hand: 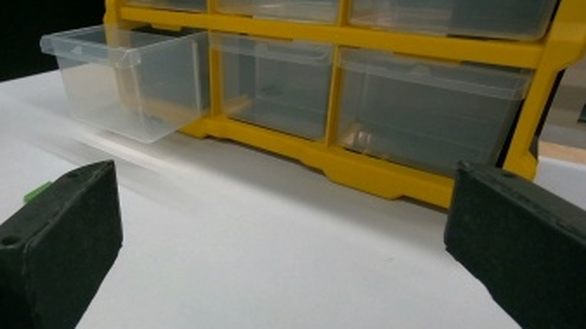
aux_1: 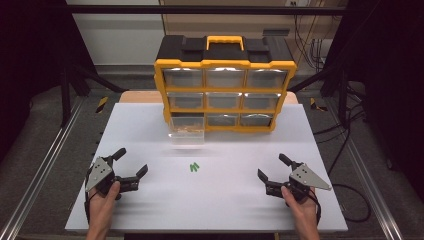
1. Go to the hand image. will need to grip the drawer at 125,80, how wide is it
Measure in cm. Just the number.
13.4
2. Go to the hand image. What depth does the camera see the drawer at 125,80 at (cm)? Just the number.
29.6
